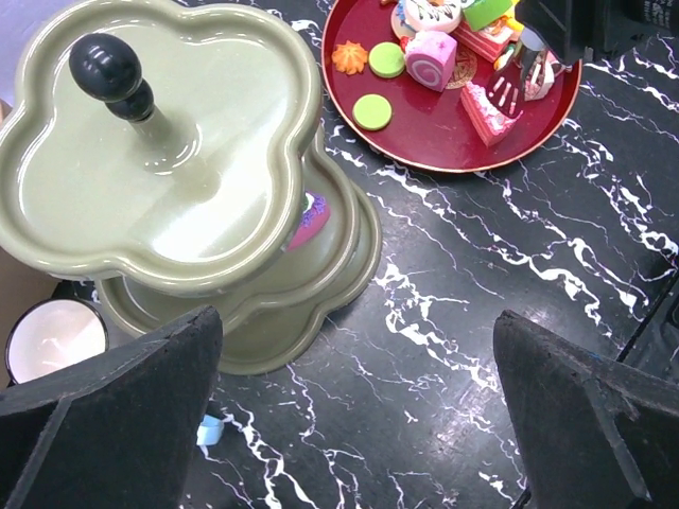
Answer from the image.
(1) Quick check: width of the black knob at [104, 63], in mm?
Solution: roughly 27 mm
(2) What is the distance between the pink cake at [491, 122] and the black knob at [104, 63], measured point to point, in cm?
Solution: roughly 39.9 cm
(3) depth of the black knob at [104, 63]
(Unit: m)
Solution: roughly 0.199 m
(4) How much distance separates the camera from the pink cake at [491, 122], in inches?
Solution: roughly 19.7 in
